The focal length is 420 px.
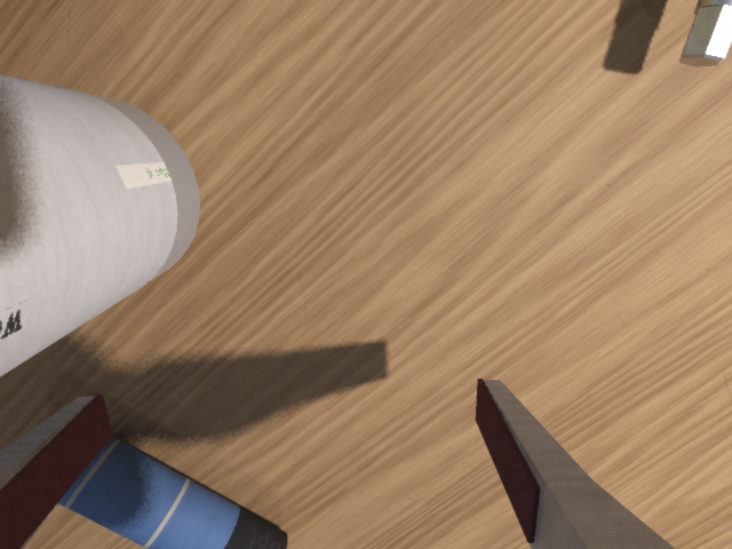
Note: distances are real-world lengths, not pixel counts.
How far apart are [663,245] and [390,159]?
83 millimetres

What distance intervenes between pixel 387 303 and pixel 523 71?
0.072 m

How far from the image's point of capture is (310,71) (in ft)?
0.349

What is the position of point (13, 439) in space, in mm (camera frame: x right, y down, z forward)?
(-116, 54, 137)

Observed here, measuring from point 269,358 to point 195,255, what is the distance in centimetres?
3.8

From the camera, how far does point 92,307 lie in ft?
0.253

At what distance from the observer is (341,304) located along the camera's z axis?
12.5 centimetres

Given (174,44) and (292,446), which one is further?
(292,446)

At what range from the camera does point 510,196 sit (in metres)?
0.116

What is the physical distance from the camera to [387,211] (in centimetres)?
11.7

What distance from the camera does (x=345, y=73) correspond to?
0.349ft

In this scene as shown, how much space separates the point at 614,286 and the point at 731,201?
0.038 metres

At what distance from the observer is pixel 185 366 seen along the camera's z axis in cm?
13.0

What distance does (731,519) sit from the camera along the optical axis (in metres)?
0.151

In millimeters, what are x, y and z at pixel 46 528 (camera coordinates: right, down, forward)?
(-113, 90, 148)

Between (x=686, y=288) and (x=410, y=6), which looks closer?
(x=410, y=6)

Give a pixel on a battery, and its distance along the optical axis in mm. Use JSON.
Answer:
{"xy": [162, 506], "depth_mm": 125}
